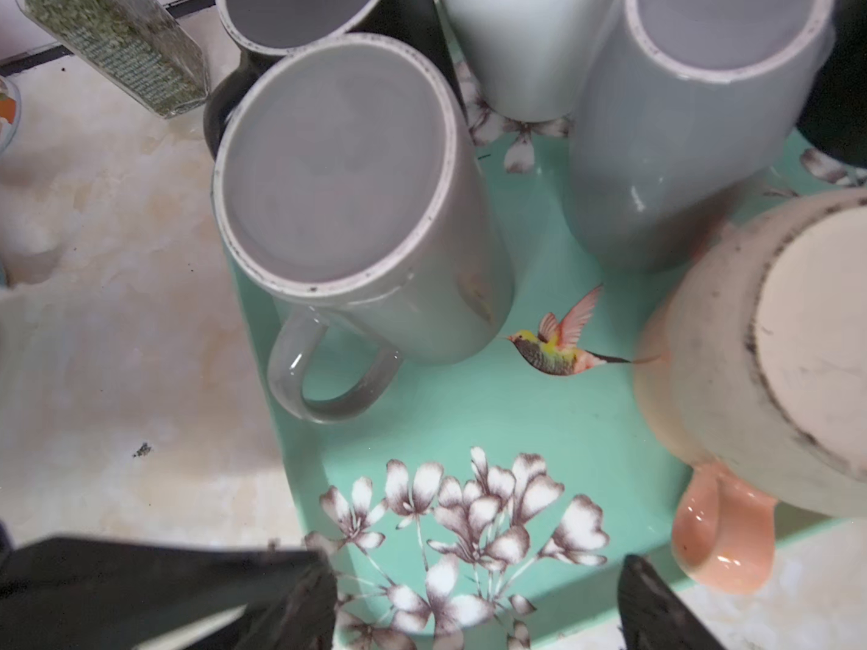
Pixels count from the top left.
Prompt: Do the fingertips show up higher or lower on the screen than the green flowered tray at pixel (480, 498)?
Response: lower

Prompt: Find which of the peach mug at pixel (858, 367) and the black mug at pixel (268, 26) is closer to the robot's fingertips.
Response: peach mug

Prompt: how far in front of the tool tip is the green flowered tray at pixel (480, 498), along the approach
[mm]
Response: 89

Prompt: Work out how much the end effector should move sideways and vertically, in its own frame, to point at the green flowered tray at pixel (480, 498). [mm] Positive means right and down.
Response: [+5, +67]

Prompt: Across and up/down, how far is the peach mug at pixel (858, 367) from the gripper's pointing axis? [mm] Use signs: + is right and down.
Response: [+95, -39]

